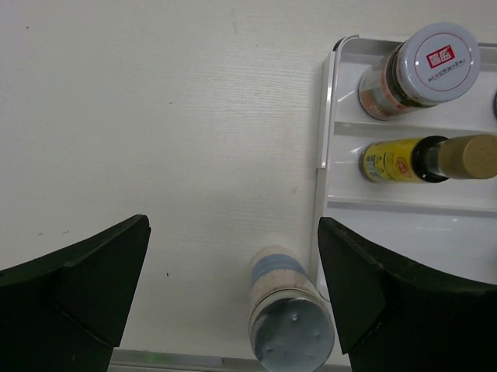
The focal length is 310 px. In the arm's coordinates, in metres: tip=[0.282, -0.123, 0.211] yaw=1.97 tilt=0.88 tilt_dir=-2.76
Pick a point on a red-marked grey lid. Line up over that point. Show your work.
Red-marked grey lid: at (439, 60)
Going straight down, the gripper lands at: (236, 202)
Offset right in the picture ≈ 0.159 m
Offset up in the picture ≈ 0.117 m
Picture right, in the arm's axes = (cos(yaw), sin(yaw)) = (cos(1.97), sin(1.97)) = (-0.389, 0.921)
Picture up, in the arm's axes = (-sin(yaw), cos(yaw)) = (-0.921, -0.389)
Move = offset right × picture right + offset up × picture up = 0.159 × (-0.389, 0.921) + 0.117 × (-0.921, -0.389) = (-0.170, 0.101) m
Target = tip + move = (0.282, -0.123) + (-0.170, 0.101) = (0.112, -0.022) m
Distance to move = √((-0.170)² + 0.101²) = 0.198 m
Lined up already (within 0.02 m)? 0.198 ≥ 0.02, so no
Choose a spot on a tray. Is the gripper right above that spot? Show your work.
Tray: at (447, 217)
Going straight down, the gripper lands at: (236, 202)
Offset right in the picture ≈ 0.237 m
Offset up in the picture ≈ -0.015 m
Picture right, in the arm's axes = (cos(yaw), sin(yaw)) = (cos(1.97), sin(1.97)) = (-0.389, 0.921)
Picture up, in the arm's axes = (-sin(yaw), cos(yaw)) = (-0.921, -0.389)
Move = offset right × picture right + offset up × picture up = 0.237 × (-0.389, 0.921) + (-0.015) × (-0.921, -0.389) = (-0.078, 0.224) m
Target = tip + move = (0.282, -0.123) + (-0.078, 0.224) = (0.204, 0.101) m
Distance to move = √((-0.078)² + 0.224²) = 0.237 m
Lined up (within 0.02 m)? 0.237 ≥ 0.02, so no
